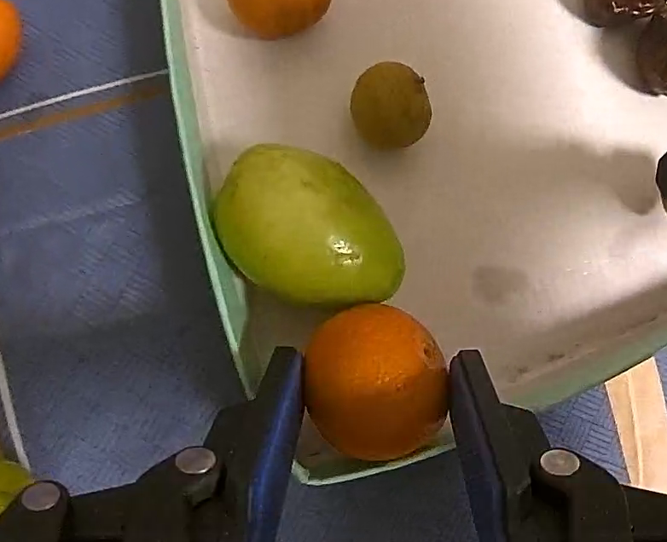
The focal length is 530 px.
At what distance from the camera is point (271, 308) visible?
0.150 m

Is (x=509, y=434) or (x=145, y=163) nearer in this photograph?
(x=509, y=434)

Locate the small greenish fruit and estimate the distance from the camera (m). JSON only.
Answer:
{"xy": [390, 105], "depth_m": 0.145}

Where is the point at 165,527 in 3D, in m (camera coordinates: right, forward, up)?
(-0.024, 0.065, -0.037)

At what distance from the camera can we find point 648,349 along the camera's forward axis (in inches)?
5.63

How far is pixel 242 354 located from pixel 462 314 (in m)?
0.071

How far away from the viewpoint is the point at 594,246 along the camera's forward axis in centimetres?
16.9

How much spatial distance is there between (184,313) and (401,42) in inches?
4.64

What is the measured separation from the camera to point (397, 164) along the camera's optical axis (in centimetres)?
16.4

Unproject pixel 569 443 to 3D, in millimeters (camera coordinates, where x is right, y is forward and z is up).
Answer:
(78, 157, -60)

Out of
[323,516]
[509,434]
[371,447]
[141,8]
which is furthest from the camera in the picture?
[141,8]

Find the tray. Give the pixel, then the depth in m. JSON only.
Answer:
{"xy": [183, 51], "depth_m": 0.143}

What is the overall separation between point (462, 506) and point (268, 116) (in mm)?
138

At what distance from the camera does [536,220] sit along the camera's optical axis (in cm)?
16.7

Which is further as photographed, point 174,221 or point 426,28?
point 426,28

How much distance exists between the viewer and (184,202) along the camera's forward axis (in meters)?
0.155

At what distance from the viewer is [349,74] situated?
0.168 metres

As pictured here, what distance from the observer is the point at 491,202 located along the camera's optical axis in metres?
0.166

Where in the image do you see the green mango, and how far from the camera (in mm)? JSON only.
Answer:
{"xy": [309, 226], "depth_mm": 122}

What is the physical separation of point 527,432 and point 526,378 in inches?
3.02
